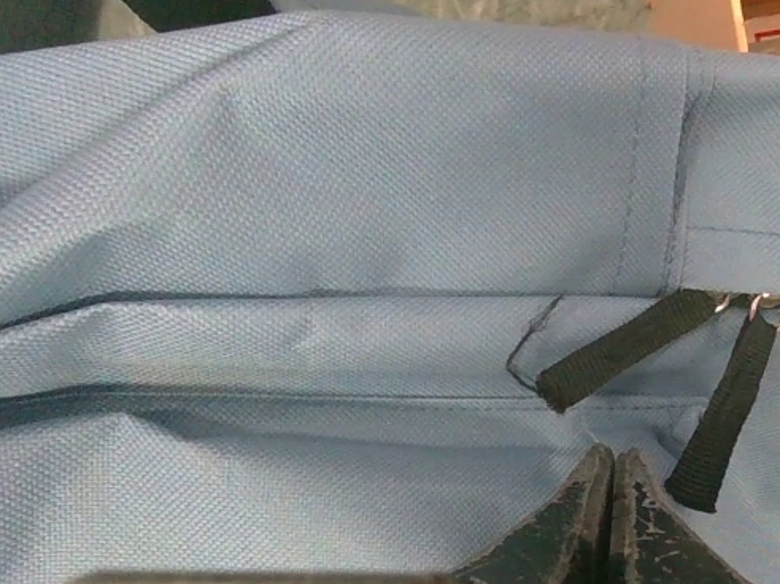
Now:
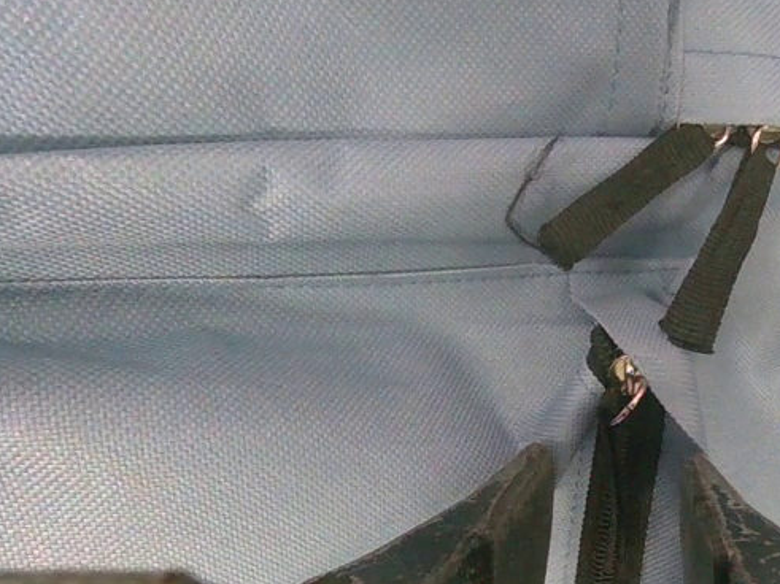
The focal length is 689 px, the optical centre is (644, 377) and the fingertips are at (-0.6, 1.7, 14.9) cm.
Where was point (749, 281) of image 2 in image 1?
[751, 430]
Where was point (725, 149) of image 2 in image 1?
[726, 310]
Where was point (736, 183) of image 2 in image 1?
[738, 346]
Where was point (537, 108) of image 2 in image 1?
[551, 273]
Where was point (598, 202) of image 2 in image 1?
[597, 353]
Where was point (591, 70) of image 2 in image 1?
[601, 244]
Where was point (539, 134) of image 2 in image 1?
[551, 293]
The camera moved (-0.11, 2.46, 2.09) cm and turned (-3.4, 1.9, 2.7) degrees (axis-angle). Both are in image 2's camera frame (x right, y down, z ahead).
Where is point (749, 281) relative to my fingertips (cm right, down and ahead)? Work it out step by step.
In image 1: (751, 430)
Lens distortion: small
With the camera's turn undone = (751, 430) rotated by (3.4, -1.9, -2.7) degrees = (729, 384)
Disparity in y = 384 − 281 = 103 px
Pixels from centre = 384 − 377 = 7 px
Depth = (focal length × move down − pixels from centre × move ahead) / disparity = (689 × 2.46 − 7 × 2.09) / 103 = (1694.94 − 14.63) / 103 = 1680.31 / 103 = 16.3 cm
Right of the camera = (x − centre x) × depth / focal length = (749 − 644) × 16.3 / 689 = 2.5 cm
Down from the camera = (y − centre y) × depth / focal length = (281 − 377) × 16.3 / 689 = -2.3 cm
From the fingertips = (right, down, depth) − fingertips = (2.5, -2.3, 16.3) − (-0.6, 1.7, 14.9) = (3.1, -4.0, 1.4) cm
Would closing now pinch that exact spot? no
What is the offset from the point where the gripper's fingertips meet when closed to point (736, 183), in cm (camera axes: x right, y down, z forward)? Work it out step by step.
In image 1: (738, 346)
Lens distortion: small
With the camera's turn undone = (738, 346) rotated by (3.4, -1.9, -2.7) degrees = (713, 301)
Disparity in y = 301 − 183 = 118 px
Pixels from centre = 301 − 377 = -76 px
Depth = (focal length × move down − pixels from centre × move ahead) / disparity = (689 × 2.46 − (-76) × 2.09) / 118 = (1694.94 − (-158.84)) / 118 = 1853.78 / 118 = 15.7 cm
Right of the camera = (x − centre x) × depth / focal length = (736 − 644) × 15.7 / 689 = 2.1 cm
Down from the camera = (y − centre y) × depth / focal length = (183 − 377) × 15.7 / 689 = -4.4 cm
From the fingertips = (right, down, depth) − fingertips = (2.1, -4.4, 15.7) − (-0.6, 1.7, 14.9) = (2.7, -6.1, 0.8) cm
Would closing now pinch that exact spot? no
